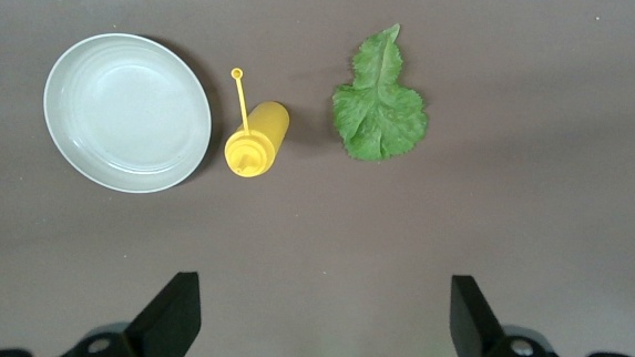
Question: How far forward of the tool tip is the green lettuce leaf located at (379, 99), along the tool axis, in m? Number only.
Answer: 0.367

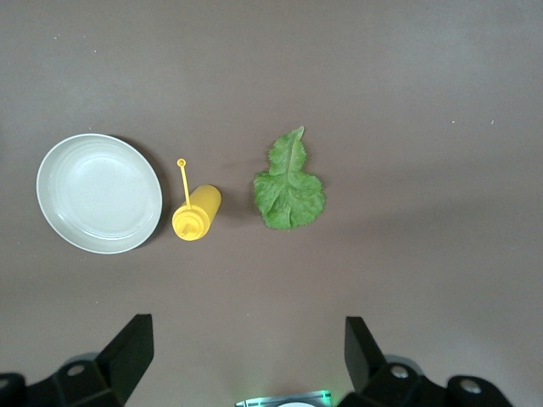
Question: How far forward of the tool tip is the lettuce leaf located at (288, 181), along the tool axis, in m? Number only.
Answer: 0.371

